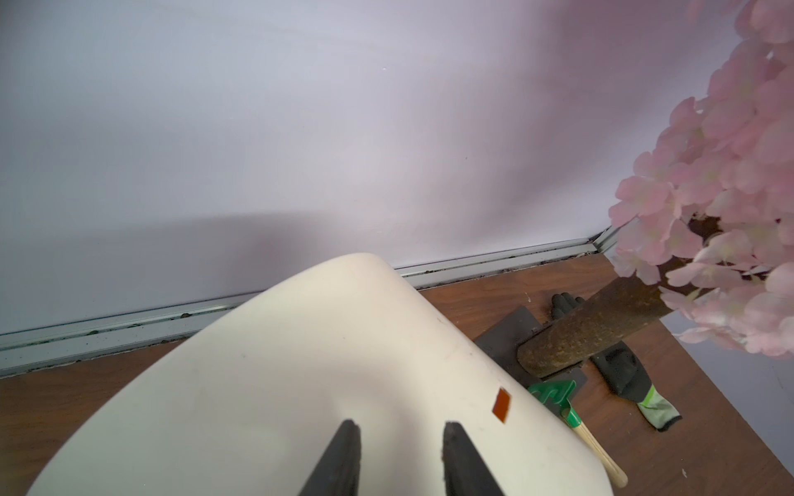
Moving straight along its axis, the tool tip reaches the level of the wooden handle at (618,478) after 14.2 cm.
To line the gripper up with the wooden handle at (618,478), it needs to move 28.5 cm right.
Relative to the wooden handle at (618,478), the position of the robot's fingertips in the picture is higher.
